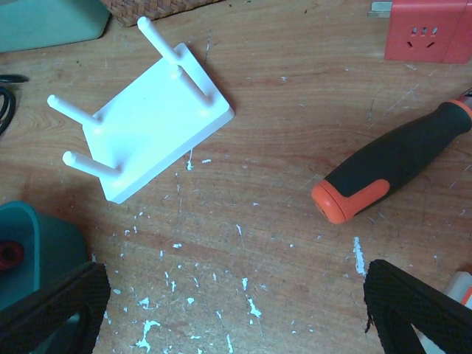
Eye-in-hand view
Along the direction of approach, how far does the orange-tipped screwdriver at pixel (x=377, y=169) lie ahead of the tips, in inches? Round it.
4 in along the approach axis.

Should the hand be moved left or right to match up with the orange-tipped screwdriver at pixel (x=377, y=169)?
Right.

